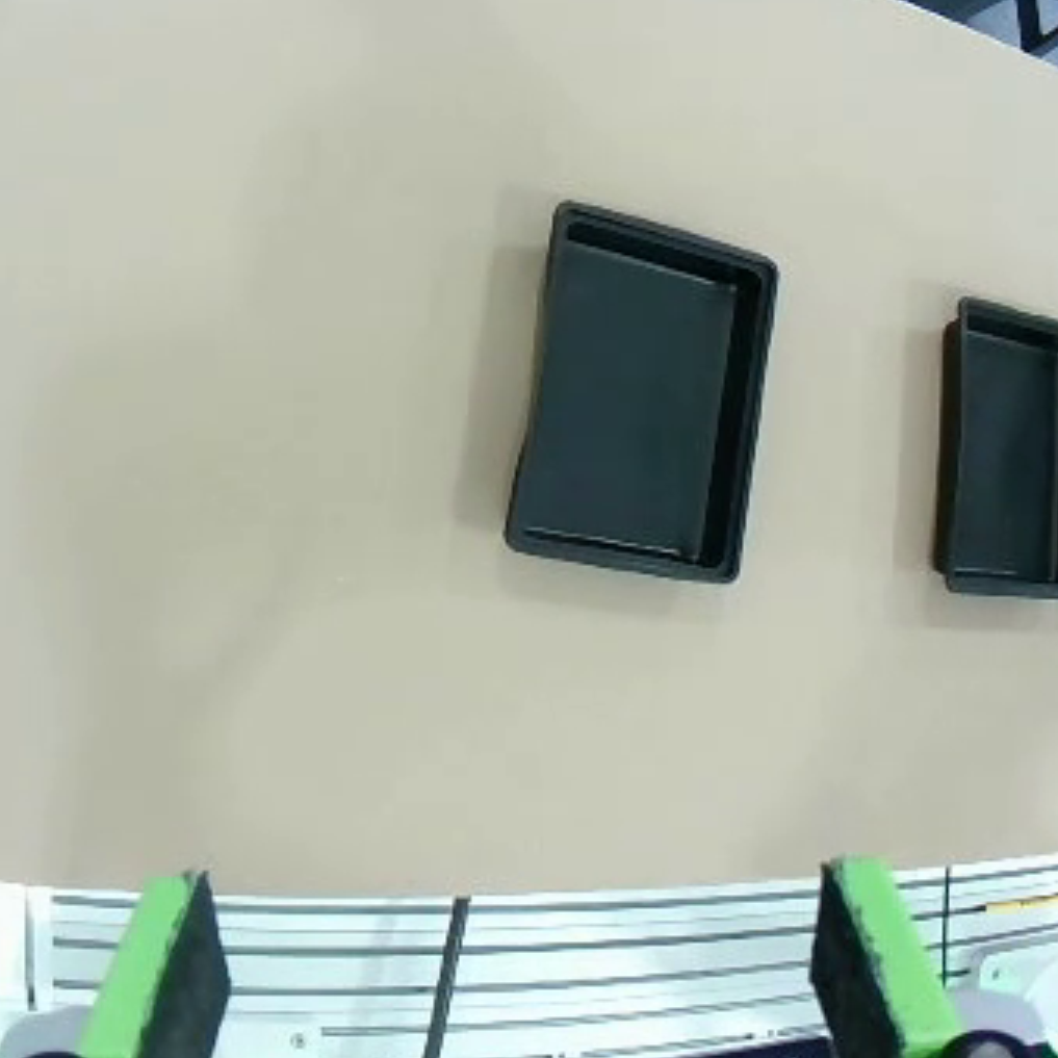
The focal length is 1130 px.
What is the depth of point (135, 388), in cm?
53.5
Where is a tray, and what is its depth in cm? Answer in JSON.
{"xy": [653, 310], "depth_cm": 62.9}
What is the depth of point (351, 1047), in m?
0.71
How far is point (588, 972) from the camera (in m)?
0.78
